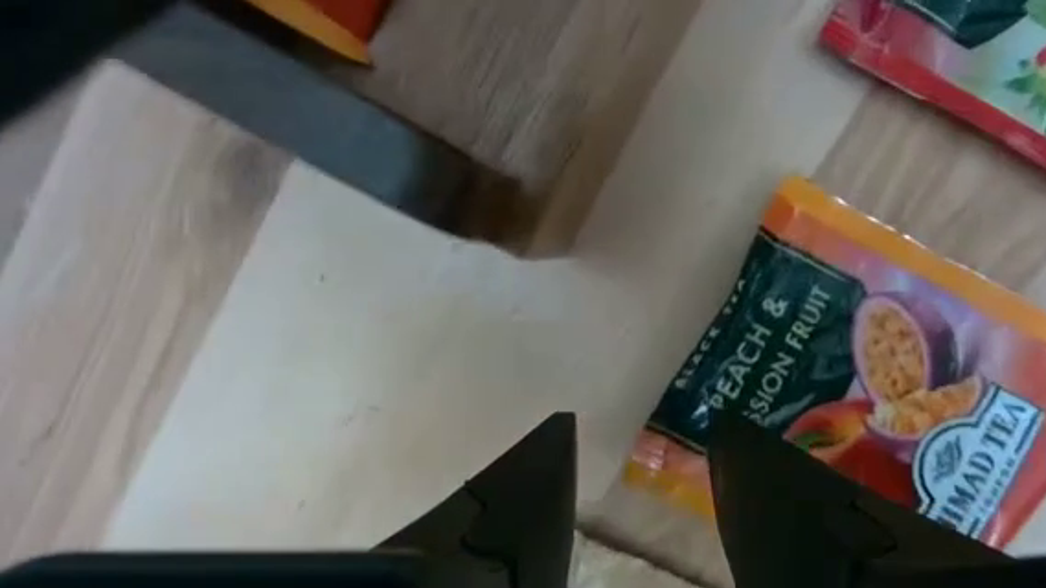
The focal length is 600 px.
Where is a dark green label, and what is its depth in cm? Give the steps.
Location: (769, 364)
Edge pixels: (710, 327), (833, 400)
Span in pixels = √((833 - 710)² + (400 - 327)²) = 143 px
Physical span ≈ 2.8 cm
Depth = focal length · physical span / span in pixels = 600 · 2.8 / 143 = 11.7 cm
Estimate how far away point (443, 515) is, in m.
0.068
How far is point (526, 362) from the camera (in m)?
0.117
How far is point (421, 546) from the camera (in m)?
0.061
